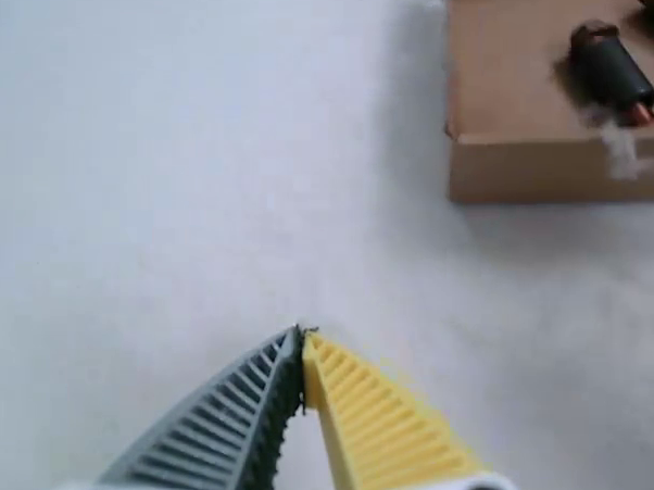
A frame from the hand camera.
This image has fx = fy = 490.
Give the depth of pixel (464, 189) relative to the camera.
roughly 0.201 m

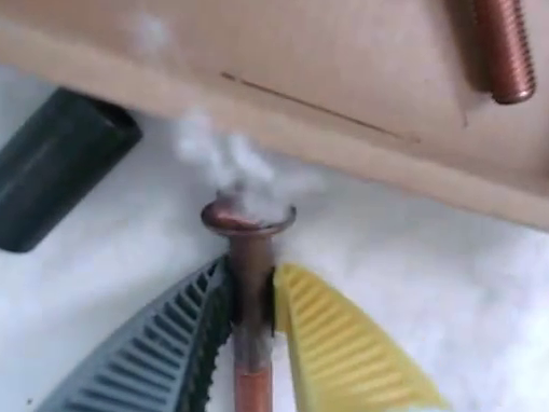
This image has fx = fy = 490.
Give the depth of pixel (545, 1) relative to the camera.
roughly 0.115 m

